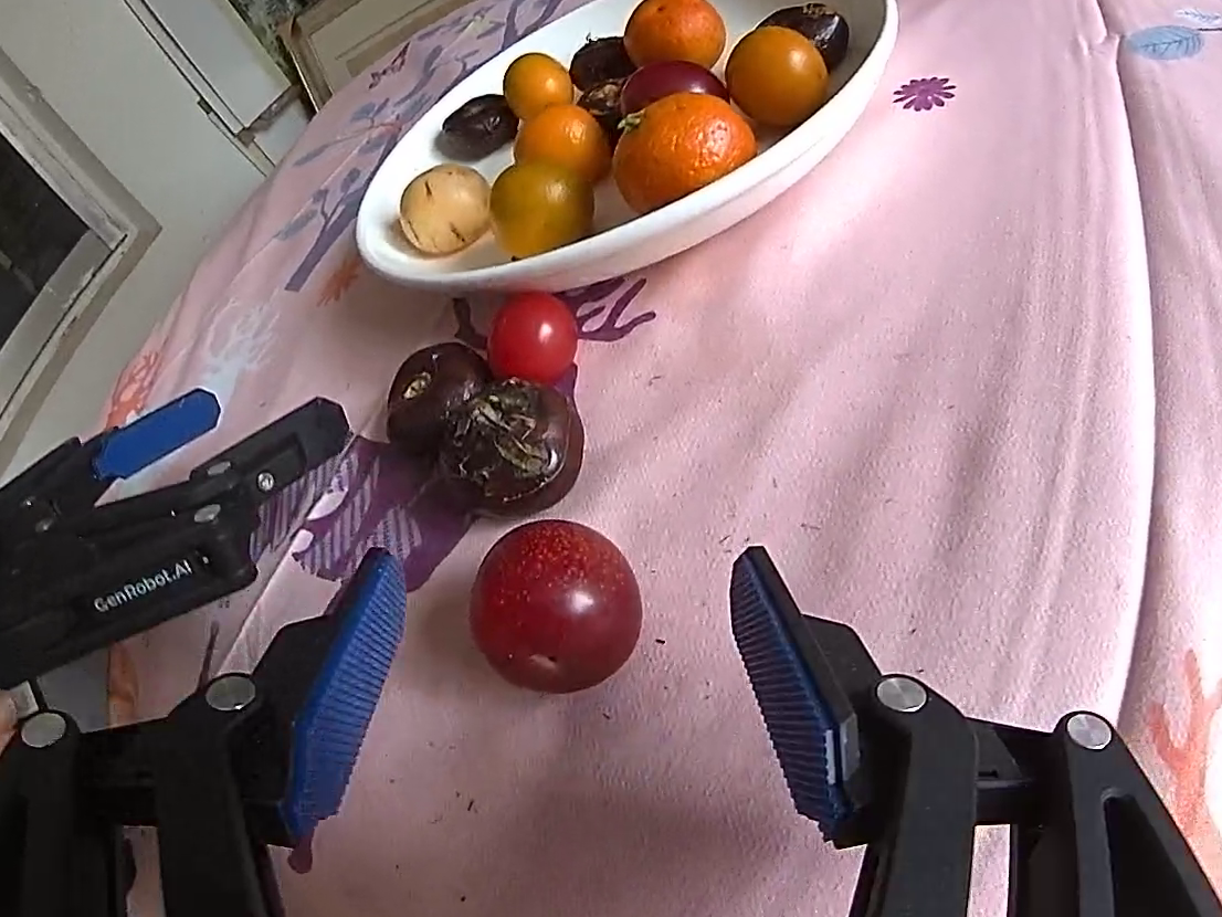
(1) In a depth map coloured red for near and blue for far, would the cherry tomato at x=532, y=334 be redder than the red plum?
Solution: No.
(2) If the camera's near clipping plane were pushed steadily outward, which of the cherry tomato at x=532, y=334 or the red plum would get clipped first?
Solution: The red plum.
